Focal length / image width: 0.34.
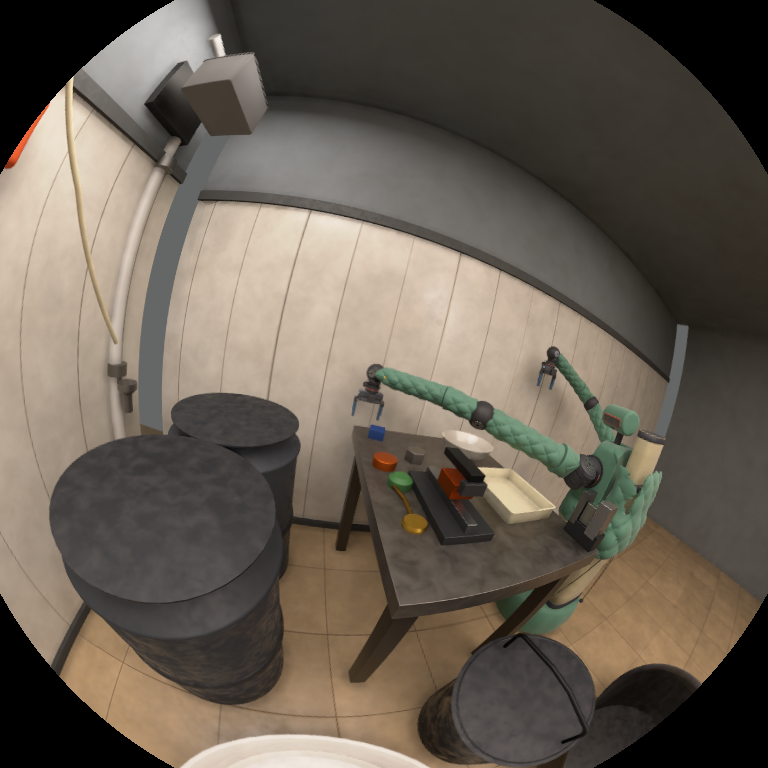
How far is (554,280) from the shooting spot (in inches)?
57.16

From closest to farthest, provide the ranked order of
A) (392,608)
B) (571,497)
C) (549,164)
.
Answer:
(392,608), (571,497), (549,164)

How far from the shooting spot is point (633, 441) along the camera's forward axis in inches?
84.16

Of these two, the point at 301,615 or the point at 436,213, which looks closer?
the point at 301,615

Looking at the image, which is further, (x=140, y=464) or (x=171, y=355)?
(x=171, y=355)

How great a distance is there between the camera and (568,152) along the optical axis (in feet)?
2.829

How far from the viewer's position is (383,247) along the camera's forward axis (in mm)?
1228

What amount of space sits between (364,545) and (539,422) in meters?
1.468

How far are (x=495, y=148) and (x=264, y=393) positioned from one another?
2098mm

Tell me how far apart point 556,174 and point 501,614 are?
275.9cm

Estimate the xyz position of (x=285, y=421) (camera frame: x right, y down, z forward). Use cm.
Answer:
(-40.0, 15.2, 101.2)

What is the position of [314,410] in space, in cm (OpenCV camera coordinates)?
(-36.6, 13.9, 135.0)

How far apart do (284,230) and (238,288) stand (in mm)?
375

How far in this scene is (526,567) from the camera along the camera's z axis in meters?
0.488

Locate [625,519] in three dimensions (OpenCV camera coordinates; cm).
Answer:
(97.6, 54.7, 64.1)

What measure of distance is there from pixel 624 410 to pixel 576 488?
16.46 inches

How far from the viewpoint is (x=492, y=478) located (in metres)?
0.985

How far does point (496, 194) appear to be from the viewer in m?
1.252

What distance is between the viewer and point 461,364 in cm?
144.8

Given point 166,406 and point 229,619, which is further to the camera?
point 166,406

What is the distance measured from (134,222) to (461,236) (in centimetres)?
161.6

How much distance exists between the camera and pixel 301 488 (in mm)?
1436

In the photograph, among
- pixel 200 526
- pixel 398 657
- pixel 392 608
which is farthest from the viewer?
pixel 398 657
